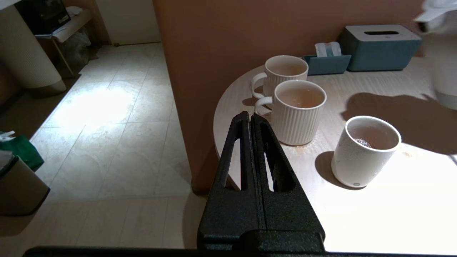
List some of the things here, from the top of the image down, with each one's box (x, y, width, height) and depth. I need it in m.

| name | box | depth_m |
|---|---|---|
| white door | [96, 0, 65, 45] | 2.429 |
| black microwave | [15, 0, 55, 35] | 1.707 |
| teal tissue box | [339, 25, 83, 46] | 0.613 |
| white cup | [250, 55, 58, 44] | 0.541 |
| white ribbed mug | [255, 80, 72, 66] | 0.422 |
| white cup | [331, 116, 70, 71] | 0.380 |
| green bag | [0, 136, 44, 36] | 1.296 |
| trash can | [0, 151, 50, 65] | 1.118 |

